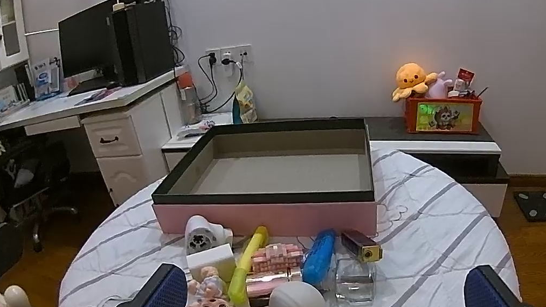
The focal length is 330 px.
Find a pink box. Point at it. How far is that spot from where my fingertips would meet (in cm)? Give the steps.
Where the fingertips would meet: pixel (325, 266), depth ~ 12.9 cm
Pink box: pixel (295, 178), depth ~ 49.9 cm
Ahead = object depth - fingertip depth = 49.9 - 12.9 = 37.0 cm
Right of the fingertips ~ -4.2 cm
Down from the fingertips ~ -3.1 cm
Total distance = sqrt(ahead**2 + right**2 + down**2) = sqrt(37.0**2 + (-4.2)**2 + (-3.1)**2) = 37.4 cm
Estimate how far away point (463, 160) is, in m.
1.257
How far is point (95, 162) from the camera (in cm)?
192.6
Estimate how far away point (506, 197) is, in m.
1.550
